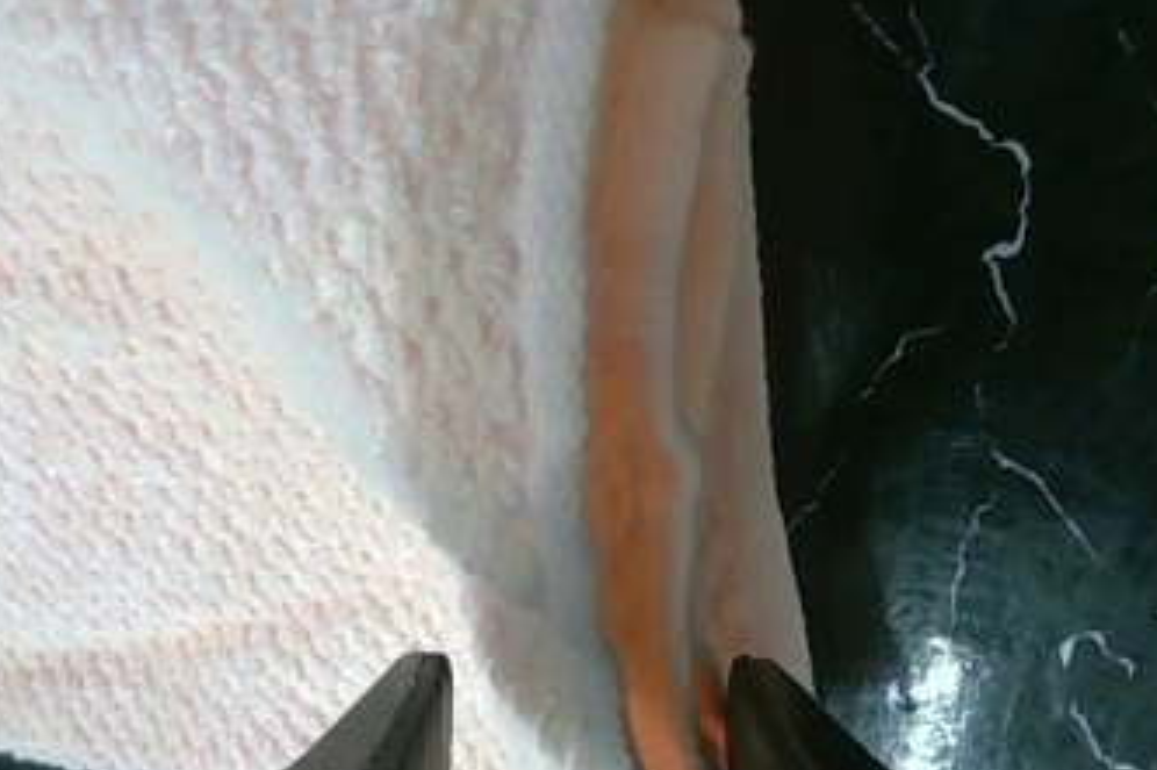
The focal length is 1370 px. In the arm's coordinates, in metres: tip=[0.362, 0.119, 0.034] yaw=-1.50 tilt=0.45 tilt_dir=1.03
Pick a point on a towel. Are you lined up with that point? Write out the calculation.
Towel: pixel (106, 273)
Where the gripper would land: (586, 683)
Error right in the image: about -0.065 m
Error up in the image: about 0.034 m
Image right, in the arm's axes = (cos(yaw), sin(yaw)) = (cos(-1.50), sin(-1.50)) = (0.071, -0.997)
Image up, in the arm's axes = (-sin(yaw), cos(yaw)) = (0.997, 0.071)
Move = error right * image right + error up * image up = -0.065 * (0.071, -0.997) + 0.034 * (0.997, 0.071) = (0.029, 0.067) m
Goal = tip + move = (0.362, 0.119) + (0.029, 0.067) = (0.391, 0.186) m
Length of the move = sqrt(0.029^2 + 0.067^2) = 0.073 m
Lined up (within 0.02 m)? 0.073 >= 0.02, so no
